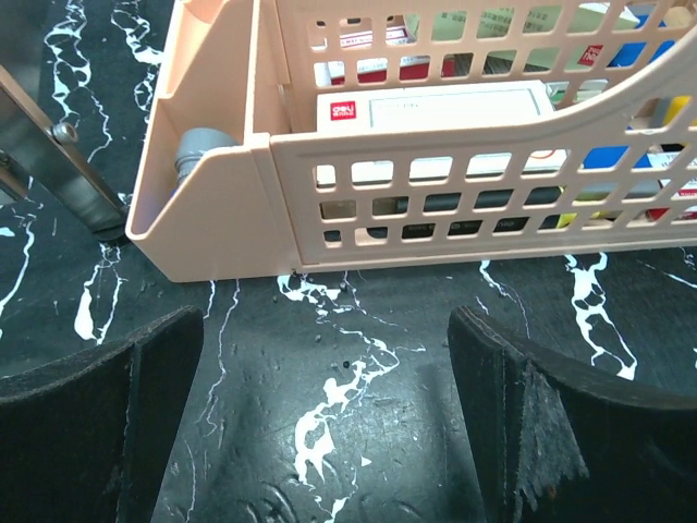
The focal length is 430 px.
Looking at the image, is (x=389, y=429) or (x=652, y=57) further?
(x=652, y=57)

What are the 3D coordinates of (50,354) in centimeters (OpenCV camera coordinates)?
(-13.8, 4.1, 19.6)

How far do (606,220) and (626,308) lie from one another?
42mm

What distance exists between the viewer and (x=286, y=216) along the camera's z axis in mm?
167

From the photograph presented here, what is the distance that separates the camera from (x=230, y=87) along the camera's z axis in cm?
20.4

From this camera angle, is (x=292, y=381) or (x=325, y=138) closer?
(x=325, y=138)

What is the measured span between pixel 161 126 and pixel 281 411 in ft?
0.484

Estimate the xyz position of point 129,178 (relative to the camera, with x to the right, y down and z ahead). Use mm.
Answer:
(-126, -50, 243)

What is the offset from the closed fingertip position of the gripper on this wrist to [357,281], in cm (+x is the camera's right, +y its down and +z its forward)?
(1.2, -0.9, 5.9)

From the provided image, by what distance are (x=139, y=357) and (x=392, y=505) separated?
4.57 inches

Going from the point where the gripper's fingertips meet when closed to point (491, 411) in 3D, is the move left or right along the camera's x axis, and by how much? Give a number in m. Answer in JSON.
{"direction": "right", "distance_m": 0.045}

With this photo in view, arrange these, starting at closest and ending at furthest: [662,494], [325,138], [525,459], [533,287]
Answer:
[662,494]
[525,459]
[325,138]
[533,287]

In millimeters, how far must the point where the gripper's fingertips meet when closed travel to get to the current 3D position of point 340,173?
49

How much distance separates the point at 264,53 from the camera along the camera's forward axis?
0.542 feet

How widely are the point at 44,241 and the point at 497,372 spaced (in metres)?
0.235

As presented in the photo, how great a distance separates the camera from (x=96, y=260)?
21.9 centimetres

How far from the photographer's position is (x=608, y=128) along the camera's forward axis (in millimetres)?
136

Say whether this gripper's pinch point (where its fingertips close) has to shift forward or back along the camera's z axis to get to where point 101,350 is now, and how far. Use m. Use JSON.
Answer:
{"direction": "back", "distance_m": 0.051}

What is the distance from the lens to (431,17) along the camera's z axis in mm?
184

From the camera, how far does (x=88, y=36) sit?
0.304 m

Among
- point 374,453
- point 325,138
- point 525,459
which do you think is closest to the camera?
point 525,459

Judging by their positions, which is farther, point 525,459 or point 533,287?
point 533,287

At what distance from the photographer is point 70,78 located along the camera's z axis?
0.284 meters

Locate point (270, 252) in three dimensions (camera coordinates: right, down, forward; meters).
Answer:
(-0.035, -0.006, 0.190)

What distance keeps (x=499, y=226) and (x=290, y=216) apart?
95 millimetres

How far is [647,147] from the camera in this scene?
0.479ft

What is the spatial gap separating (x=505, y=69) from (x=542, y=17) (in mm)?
28
